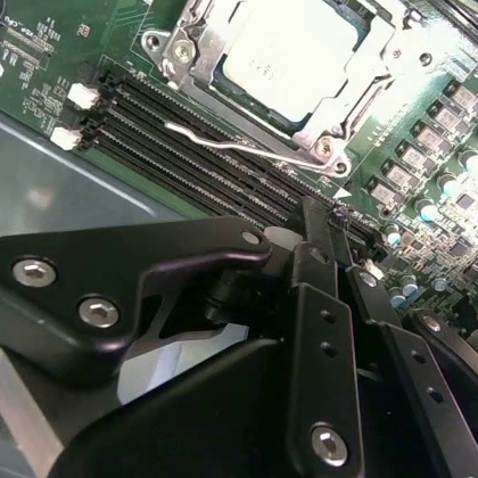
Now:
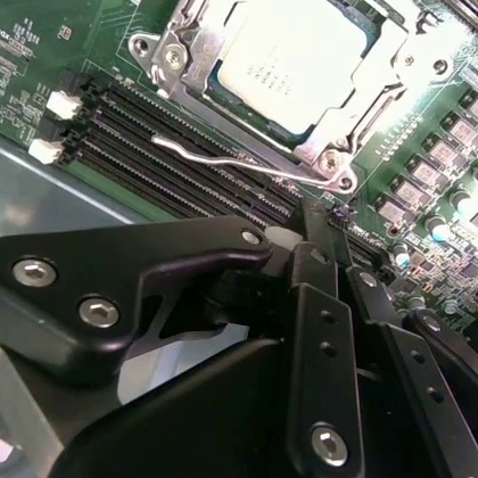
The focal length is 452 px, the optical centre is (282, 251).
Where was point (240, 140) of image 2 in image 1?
[243, 128]
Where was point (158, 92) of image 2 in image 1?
[169, 84]
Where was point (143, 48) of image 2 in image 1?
[155, 43]
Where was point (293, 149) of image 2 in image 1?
[291, 136]
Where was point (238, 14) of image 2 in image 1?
[241, 12]
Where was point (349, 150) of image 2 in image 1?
[344, 137]
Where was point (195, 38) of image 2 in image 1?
[202, 34]
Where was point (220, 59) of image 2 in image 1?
[224, 54]
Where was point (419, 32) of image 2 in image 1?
[405, 27]
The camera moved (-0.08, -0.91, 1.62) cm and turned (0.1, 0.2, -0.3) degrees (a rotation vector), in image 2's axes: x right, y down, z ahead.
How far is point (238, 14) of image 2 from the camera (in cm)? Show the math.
Same point in image 1: (241, 12)
Lens distortion: small
With the camera's turn undone = (241, 12) rotated by (-0.1, -0.2, 0.3) degrees = (241, 13)
Disparity in x = 241 - 238 = 3 px, too small to triangulate
Depth ≈ 15.1 cm
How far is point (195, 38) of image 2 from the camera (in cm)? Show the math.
Same point in image 1: (202, 34)
Lens distortion: small
With the camera's turn undone = (202, 34) rotated by (-0.1, -0.2, 0.3) degrees = (202, 34)
Disparity in x = 202 - 195 = 7 px, too small to triangulate
Depth ≈ 15.6 cm
